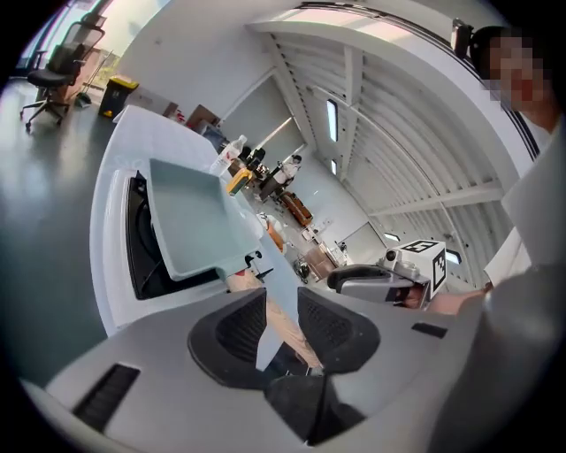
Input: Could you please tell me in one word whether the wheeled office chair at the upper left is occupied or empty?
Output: Empty
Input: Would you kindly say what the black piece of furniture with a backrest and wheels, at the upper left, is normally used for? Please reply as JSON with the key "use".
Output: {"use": "sitting on"}
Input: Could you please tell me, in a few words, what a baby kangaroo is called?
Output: A joey
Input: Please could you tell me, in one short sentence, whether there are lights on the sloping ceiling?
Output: Yes, there are lights on the ceiling.
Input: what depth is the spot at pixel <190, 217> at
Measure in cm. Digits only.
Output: 21
